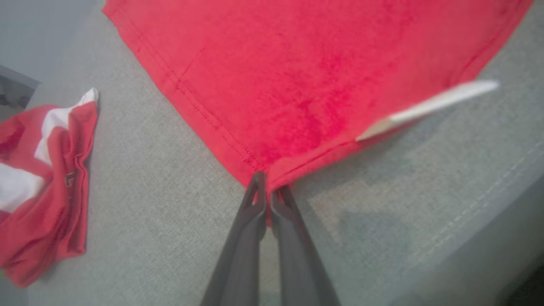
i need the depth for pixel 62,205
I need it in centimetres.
16.4 centimetres.

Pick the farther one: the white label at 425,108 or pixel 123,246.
Pixel 123,246.

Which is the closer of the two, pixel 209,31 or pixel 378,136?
Pixel 378,136.

